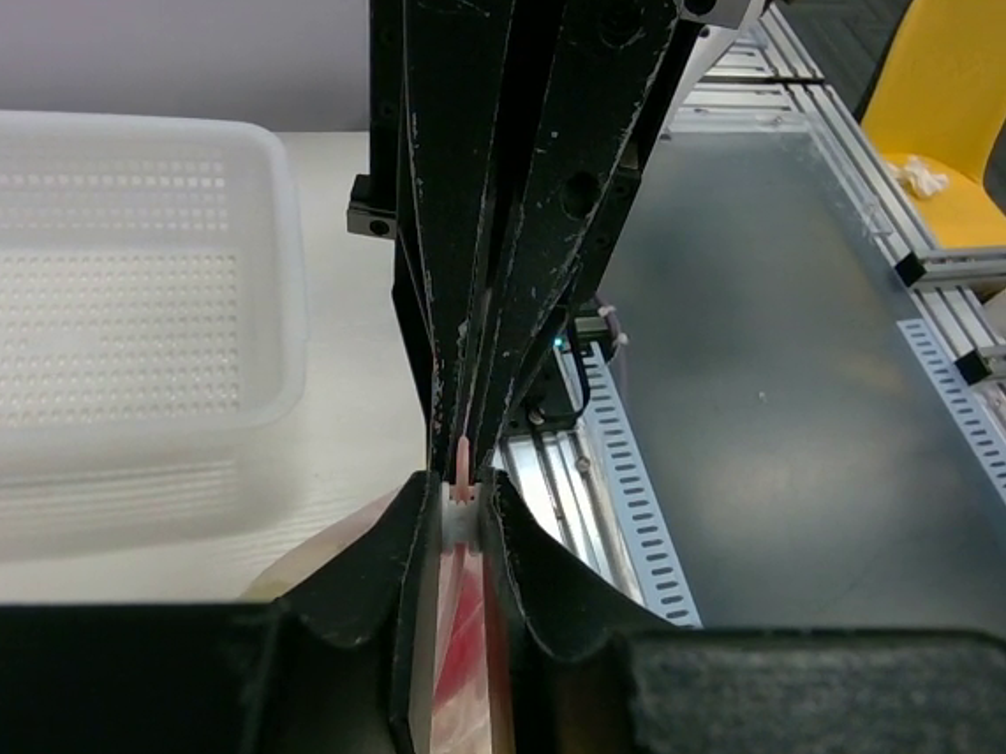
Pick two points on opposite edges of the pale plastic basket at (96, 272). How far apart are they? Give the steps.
True size ≈ 25.5 cm
Edges: (94, 115), (94, 465)
Apparent size = 465 - 115 = 350 px
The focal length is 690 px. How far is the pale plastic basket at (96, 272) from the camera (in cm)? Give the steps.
Distance from the camera = focal length · true size / apparent size = 690 · 25.5 / 350 = 50.3 cm
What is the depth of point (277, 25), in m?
0.629
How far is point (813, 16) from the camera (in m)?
2.573
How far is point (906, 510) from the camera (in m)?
0.598
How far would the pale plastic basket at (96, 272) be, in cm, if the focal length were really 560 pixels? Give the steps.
Distance from the camera = focal length · true size / apparent size = 560 · 25.5 / 350 = 40.8 cm
